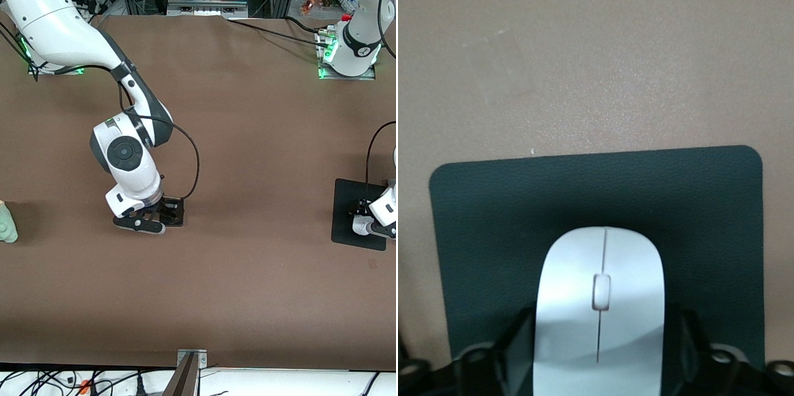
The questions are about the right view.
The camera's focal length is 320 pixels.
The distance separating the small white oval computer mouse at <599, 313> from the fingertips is 3 cm.
